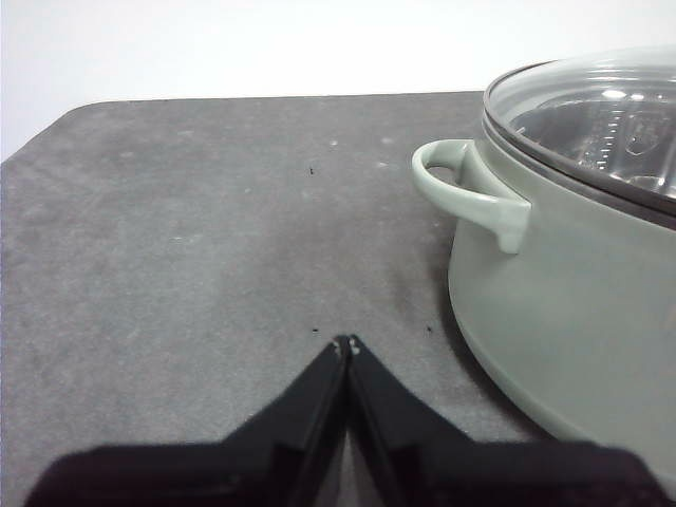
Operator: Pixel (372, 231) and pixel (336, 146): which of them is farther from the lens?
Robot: pixel (336, 146)
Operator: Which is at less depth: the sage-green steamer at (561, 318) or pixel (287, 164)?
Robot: sage-green steamer at (561, 318)
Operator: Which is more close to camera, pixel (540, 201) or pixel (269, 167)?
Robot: pixel (540, 201)
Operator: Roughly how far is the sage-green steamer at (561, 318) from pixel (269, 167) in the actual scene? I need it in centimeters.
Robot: 38.4
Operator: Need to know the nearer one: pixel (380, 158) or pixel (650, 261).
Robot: pixel (650, 261)
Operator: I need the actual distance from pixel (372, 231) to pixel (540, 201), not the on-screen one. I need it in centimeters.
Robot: 22.8
